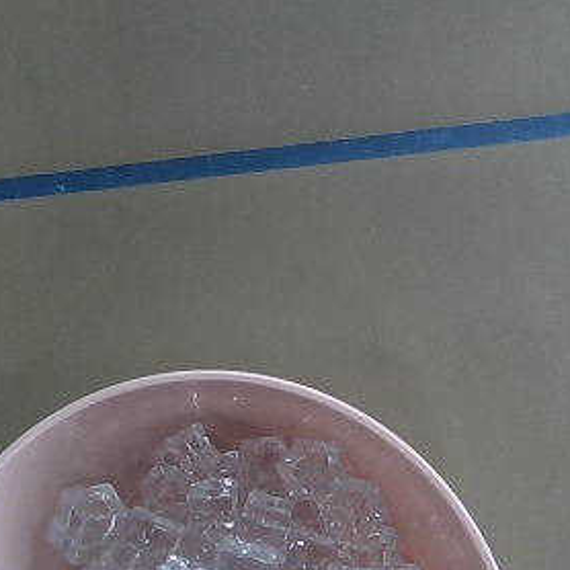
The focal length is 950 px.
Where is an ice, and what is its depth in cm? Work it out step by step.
Pixel: (89, 513)
Opposite edges: (55, 544), (112, 488)
Size in the image = √((112 − 55)² + (544 − 488)²) = 80 px
Actual size ≈ 3.1 cm
Distance from the camera = focal length × actual size / size in the image = 950 × 3.1 / 80 = 36.8 cm
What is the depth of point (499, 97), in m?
0.413
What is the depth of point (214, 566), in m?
0.357
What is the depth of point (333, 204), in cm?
41.5
